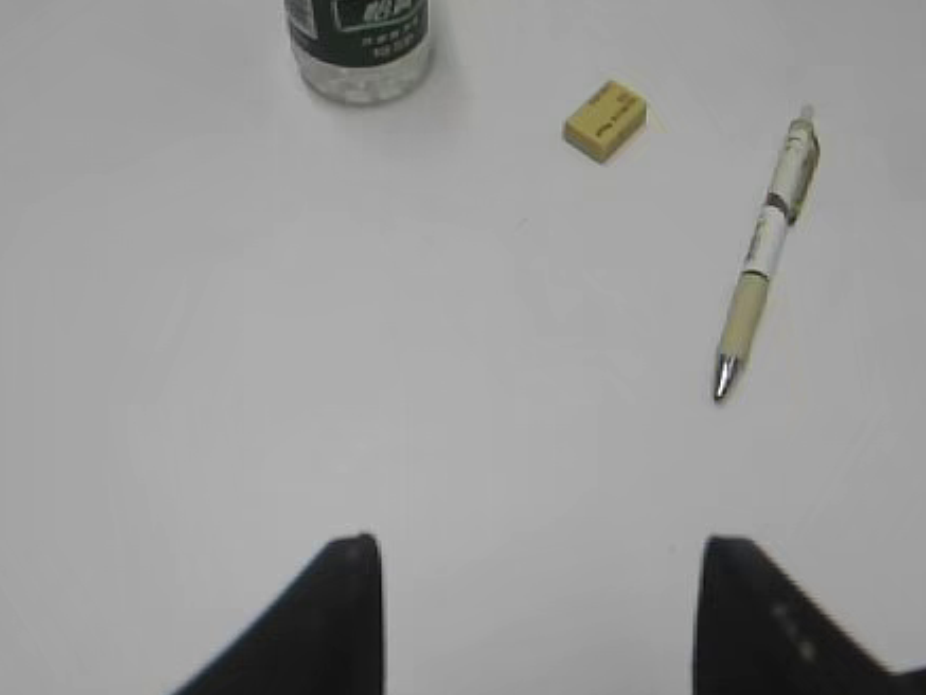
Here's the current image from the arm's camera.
Edge to edge, the yellow eraser spans 23 millimeters.
Tip to tip, the yellow eraser measures about 35 millimeters.
The depth at the pen is 403 millimeters.
